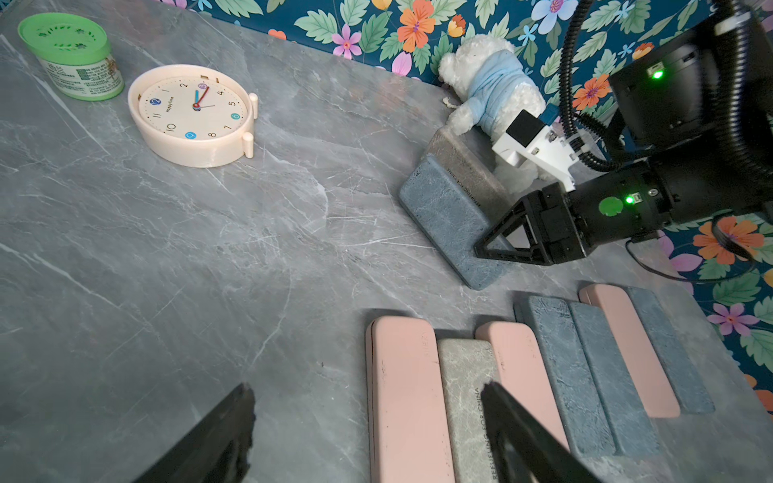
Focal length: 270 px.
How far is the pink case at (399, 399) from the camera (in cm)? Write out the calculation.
Real size ~ 7.0 cm
Edges: (368, 401), (443, 398)
Size in the image = sqrt((443 - 368)**2 + (401 - 398)**2) = 75 px
Distance = focal length * real size / size in the image = 270 * 7.0 / 75 = 25.2 cm
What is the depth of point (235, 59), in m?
0.422
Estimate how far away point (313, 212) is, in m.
0.338
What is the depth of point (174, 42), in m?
0.400
